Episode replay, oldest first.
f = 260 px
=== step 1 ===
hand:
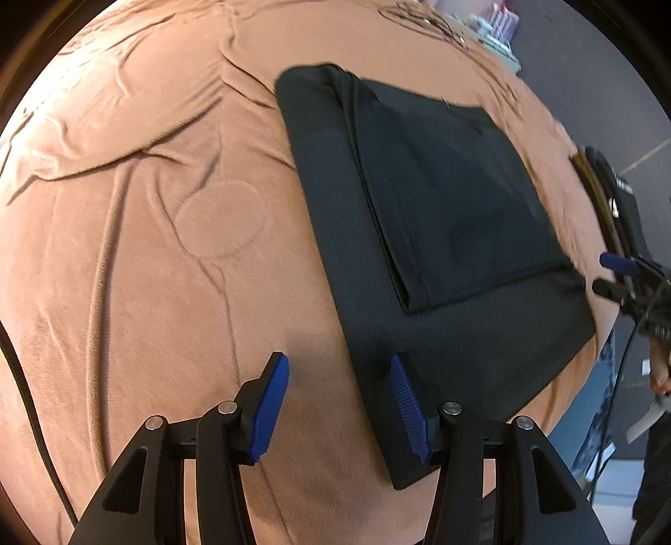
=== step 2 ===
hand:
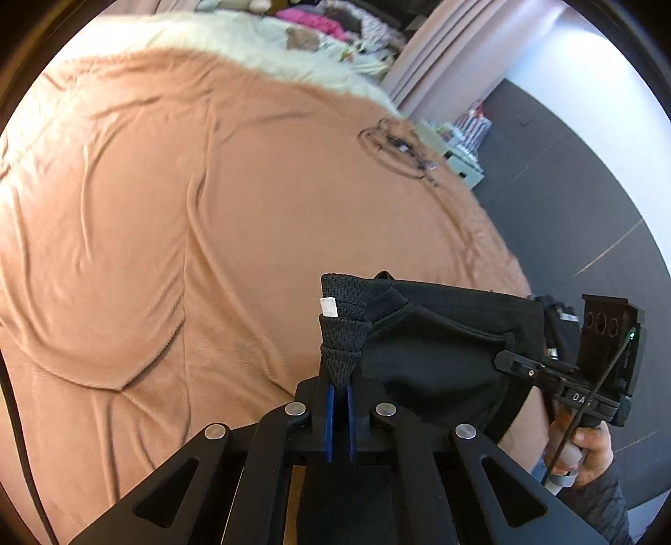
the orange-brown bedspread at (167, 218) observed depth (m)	0.226
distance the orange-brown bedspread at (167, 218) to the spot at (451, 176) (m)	0.836
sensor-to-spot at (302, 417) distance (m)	0.075
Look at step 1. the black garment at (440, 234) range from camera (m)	0.150
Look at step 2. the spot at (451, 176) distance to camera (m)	0.754
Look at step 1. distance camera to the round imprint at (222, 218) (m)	0.133
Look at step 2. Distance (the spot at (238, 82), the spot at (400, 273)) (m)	0.585
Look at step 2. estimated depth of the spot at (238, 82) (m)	0.439
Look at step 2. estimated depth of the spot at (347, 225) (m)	0.351
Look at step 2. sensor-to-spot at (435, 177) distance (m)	0.651
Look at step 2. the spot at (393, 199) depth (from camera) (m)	0.458
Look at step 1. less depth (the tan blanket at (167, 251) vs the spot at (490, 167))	tan blanket at (167, 251)
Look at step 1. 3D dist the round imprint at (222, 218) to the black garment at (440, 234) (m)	0.132
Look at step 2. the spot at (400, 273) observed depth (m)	0.351
